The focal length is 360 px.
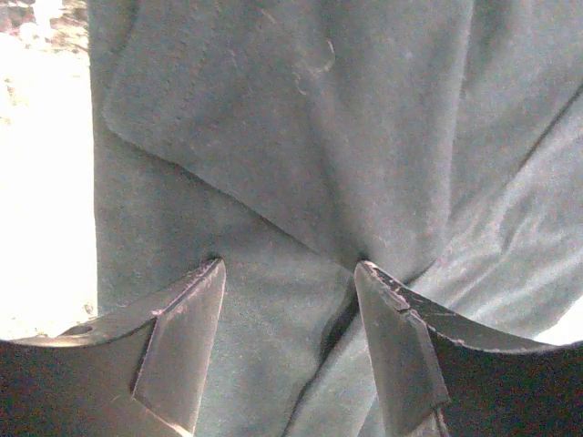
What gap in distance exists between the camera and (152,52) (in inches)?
4.07

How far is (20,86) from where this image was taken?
104 millimetres

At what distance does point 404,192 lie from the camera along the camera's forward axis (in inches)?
5.60

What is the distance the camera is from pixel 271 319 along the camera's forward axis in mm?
163

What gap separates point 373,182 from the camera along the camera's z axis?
0.450ft

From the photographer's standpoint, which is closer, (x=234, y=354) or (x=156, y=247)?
(x=156, y=247)

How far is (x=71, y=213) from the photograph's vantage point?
126mm

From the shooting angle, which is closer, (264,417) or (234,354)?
(234,354)

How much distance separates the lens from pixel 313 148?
12.8 cm

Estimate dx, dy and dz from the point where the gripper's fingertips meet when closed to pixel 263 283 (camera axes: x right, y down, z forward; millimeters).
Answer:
(-11, 7, 3)

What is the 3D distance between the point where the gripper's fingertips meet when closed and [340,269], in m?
0.024

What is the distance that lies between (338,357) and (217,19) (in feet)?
0.518

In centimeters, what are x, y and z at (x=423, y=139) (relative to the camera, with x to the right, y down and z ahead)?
(4.9, -3.1, 13.4)

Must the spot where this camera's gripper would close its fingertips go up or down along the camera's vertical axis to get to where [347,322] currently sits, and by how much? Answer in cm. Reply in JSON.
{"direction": "down", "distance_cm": 3.0}

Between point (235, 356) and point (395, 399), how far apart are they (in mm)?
93

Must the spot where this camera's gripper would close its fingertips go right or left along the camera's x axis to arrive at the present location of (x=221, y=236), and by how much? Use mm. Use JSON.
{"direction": "left", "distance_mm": 26}

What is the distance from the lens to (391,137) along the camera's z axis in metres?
0.132

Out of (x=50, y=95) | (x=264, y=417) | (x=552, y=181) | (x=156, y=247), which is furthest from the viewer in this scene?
(x=264, y=417)

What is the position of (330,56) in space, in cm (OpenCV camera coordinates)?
(1.2, -5.4, 11.5)

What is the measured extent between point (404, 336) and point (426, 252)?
7.8cm

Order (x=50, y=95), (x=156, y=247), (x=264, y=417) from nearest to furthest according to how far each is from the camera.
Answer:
(x=50, y=95)
(x=156, y=247)
(x=264, y=417)

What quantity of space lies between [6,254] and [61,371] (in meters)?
0.106

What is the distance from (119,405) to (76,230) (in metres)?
0.085

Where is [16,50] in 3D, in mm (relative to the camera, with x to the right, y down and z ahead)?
(-79, -49, 101)

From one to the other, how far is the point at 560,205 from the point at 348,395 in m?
0.152

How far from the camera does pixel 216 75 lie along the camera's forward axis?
0.110 meters
